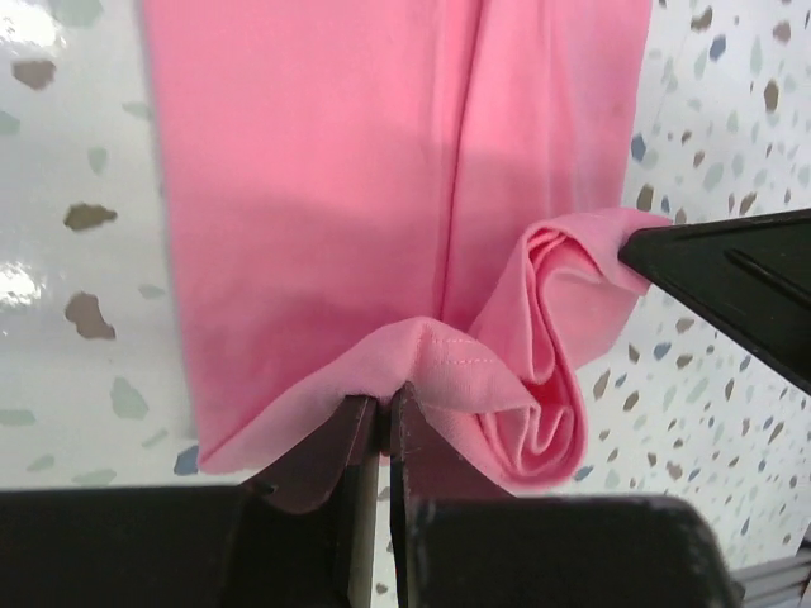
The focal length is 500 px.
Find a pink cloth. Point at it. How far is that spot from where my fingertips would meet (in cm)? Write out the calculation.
Where the fingertips would meet: at (386, 389), depth ≈ 14.8 cm
Pink cloth: at (368, 151), depth ≈ 20.1 cm
Ahead = object depth - fingertip depth = 20.1 - 14.8 = 5.3 cm
Right of the fingertips ≈ -1.0 cm
Down from the fingertips ≈ -8.8 cm
Straight-line distance = √(ahead² + right² + down²) = √(5.3² + (-1.0)² + (-8.8)²) = 10.3 cm
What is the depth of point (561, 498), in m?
0.033
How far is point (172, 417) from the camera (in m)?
0.198
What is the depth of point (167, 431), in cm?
19.9
